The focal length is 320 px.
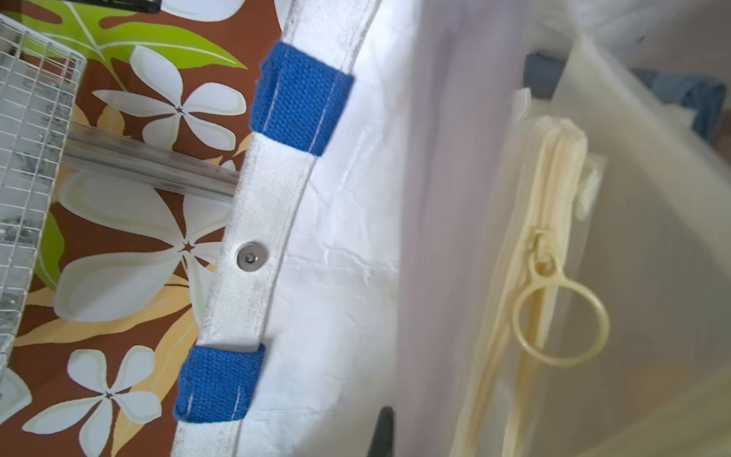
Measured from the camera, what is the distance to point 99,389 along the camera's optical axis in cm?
33.3

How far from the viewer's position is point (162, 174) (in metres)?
0.460

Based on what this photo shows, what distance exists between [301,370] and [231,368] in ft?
0.129

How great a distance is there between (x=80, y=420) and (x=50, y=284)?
0.426 feet

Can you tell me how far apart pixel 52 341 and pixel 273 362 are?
289 millimetres

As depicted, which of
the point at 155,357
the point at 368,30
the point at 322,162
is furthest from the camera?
the point at 155,357

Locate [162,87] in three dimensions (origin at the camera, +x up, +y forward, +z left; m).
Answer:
(0.146, 0.388, 0.223)

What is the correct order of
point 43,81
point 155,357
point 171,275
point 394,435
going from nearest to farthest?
point 394,435 → point 43,81 → point 155,357 → point 171,275

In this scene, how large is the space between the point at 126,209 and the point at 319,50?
0.400m

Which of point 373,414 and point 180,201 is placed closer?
point 373,414

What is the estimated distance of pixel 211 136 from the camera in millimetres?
455

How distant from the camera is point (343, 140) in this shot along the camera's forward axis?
0.532 feet

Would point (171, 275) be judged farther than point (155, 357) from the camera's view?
Yes

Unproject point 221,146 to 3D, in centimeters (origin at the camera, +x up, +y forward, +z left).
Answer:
(10.5, 47.2, 19.6)

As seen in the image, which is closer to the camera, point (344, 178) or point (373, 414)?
point (344, 178)

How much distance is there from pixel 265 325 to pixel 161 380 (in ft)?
0.892

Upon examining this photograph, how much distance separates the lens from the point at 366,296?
0.207 meters

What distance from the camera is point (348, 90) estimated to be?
5.95 inches

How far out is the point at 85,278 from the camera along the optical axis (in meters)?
0.370

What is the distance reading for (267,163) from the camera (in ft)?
0.522

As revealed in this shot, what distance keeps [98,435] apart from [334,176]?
346 mm

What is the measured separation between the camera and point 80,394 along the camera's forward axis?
1.062 feet

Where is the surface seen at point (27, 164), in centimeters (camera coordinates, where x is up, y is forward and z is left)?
(4.0, 24.3, 22.7)
